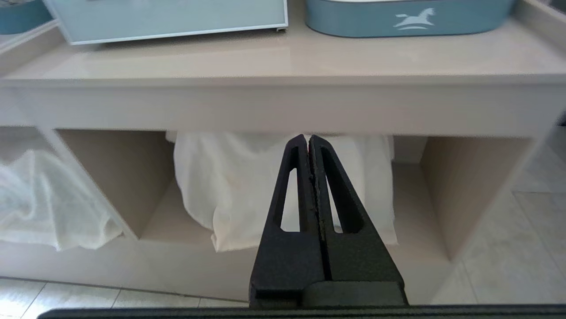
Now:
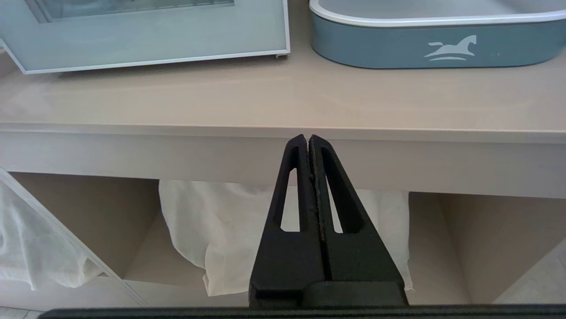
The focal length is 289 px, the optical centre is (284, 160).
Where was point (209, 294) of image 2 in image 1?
[217, 250]
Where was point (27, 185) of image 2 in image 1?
[69, 143]
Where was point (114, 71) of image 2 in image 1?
[142, 43]
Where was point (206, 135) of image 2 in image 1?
[221, 85]
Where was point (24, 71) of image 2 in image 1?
[71, 42]
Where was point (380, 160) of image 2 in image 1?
[357, 105]
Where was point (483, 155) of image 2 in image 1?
[436, 98]
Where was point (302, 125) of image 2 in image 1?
[296, 75]
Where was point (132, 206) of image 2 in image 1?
[147, 175]
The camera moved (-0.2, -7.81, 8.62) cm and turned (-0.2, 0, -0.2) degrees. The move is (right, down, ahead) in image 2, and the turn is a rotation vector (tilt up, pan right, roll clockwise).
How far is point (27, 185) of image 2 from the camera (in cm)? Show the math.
In image 1: (69, 143)
Lens distortion: small
Corrected for the turn = (69, 143) rotated by (0.2, 0, 0.2) degrees = (69, 141)
Parallax in y = 141 - 185 = -44 px
Pixels from centre = 141 - 160 = -19 px
Depth = (focal length * move down - pixels from centre * move ahead) / parallax = (289 * (-7.81) - (-19) * 8.62) / (-44) = (-2257.09 - (-163.78)) / (-44) = -2093.31 / (-44) = 47.6 cm
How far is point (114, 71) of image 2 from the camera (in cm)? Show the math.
In image 1: (142, 43)
Lens distortion: small
Corrected for the turn = (142, 43) rotated by (0.2, 0, 0.2) degrees = (142, 41)
Parallax in y = 41 - 71 = -30 px
Pixels from centre = 41 - 160 = -119 px
Depth = (focal length * move down - pixels from centre * move ahead) / parallax = (289 * (-7.81) - (-119) * 8.62) / (-30) = (-2257.09 - (-1025.78)) / (-30) = -1231.31 / (-30) = 41.0 cm
